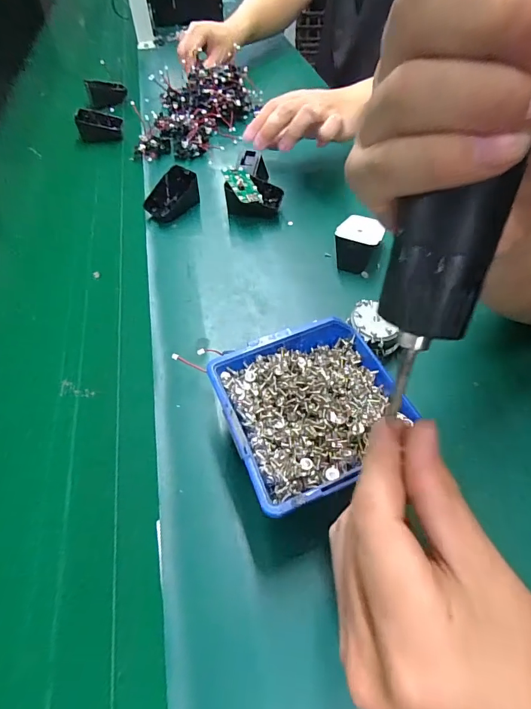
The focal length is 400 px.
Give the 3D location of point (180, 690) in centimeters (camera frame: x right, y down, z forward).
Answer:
(-4.5, 17.4, 23.1)

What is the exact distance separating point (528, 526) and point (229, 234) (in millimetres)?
380

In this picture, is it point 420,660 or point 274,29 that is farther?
point 274,29

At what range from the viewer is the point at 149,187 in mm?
549

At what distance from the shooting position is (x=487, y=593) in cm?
15.1

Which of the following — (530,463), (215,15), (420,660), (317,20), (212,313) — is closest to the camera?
(420,660)

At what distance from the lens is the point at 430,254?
0.429 feet

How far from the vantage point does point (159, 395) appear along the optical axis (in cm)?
33.9

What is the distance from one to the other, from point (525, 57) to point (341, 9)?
1103 mm

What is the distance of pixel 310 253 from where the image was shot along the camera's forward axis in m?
0.44

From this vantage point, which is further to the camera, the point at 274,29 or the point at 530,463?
the point at 274,29

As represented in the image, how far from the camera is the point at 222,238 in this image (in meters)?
0.46

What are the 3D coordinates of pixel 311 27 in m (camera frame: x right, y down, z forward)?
(0.149, -1.059, 1.192)

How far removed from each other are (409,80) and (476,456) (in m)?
0.29

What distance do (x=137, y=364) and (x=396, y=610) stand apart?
1.10m

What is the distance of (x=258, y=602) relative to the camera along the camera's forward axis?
0.25 meters

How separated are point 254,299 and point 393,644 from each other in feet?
1.01

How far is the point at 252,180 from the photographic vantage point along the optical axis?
46.4 centimetres

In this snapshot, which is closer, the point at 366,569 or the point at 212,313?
the point at 366,569

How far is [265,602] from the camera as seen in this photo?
0.830ft

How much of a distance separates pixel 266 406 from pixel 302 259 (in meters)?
0.21

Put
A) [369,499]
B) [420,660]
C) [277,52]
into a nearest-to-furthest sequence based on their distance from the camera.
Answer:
[420,660], [369,499], [277,52]

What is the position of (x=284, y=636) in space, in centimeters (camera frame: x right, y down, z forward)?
(1.1, 15.8, 24.7)
